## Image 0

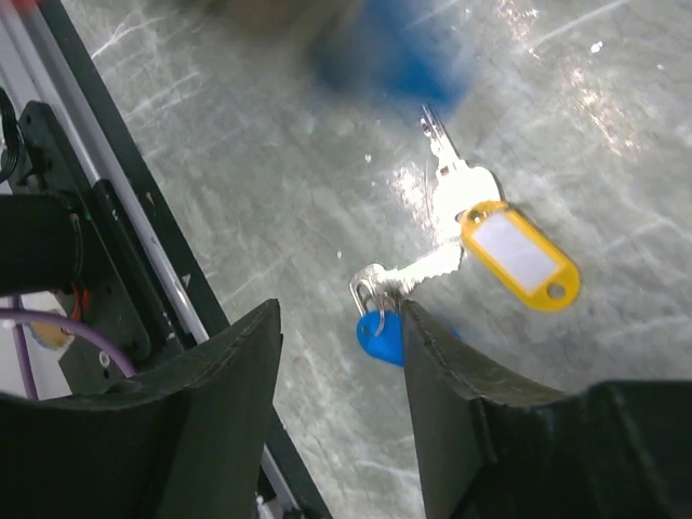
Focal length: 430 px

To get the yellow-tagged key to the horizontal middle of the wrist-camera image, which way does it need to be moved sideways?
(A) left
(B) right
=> (A)
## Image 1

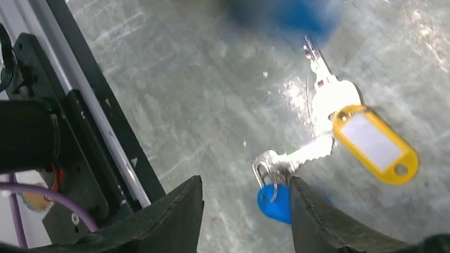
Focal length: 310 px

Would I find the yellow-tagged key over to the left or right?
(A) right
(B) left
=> (A)
